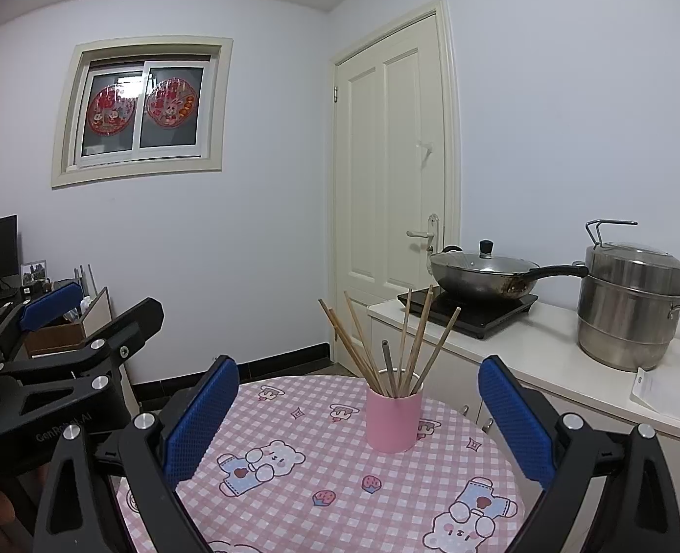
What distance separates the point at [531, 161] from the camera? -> ~753 mm
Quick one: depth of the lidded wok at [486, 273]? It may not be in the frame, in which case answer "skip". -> ~615 mm
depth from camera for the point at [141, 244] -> ~1297 mm
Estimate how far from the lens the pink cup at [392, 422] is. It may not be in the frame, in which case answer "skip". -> ~360 mm
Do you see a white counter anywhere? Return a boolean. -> true
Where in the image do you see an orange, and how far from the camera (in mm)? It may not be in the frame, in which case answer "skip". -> skip
